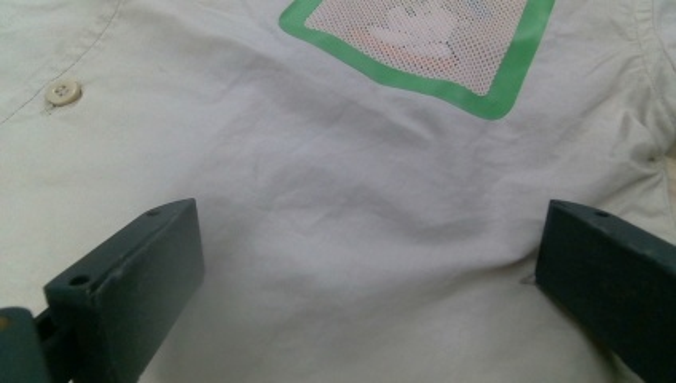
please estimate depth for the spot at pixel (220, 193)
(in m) 0.103 metres
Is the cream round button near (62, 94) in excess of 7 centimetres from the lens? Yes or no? yes
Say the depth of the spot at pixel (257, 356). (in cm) 8.5 centimetres
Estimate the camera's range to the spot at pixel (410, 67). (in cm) 12.4 centimetres
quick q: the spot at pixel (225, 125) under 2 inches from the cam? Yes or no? no
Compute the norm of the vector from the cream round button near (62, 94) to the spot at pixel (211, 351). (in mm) 102 millimetres
